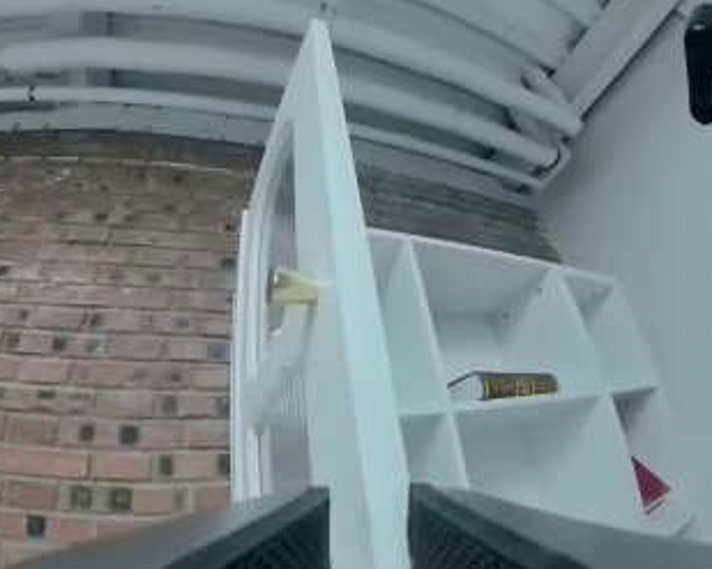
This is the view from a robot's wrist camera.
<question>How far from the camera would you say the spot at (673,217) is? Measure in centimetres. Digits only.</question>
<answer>93.9</answer>
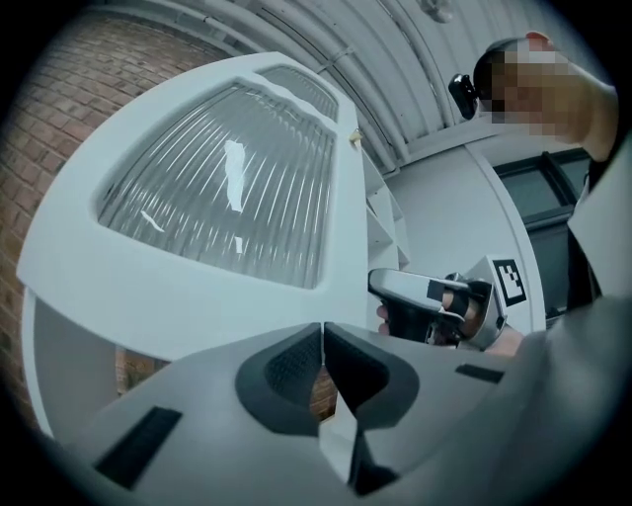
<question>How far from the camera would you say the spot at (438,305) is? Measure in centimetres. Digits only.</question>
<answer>10.9</answer>
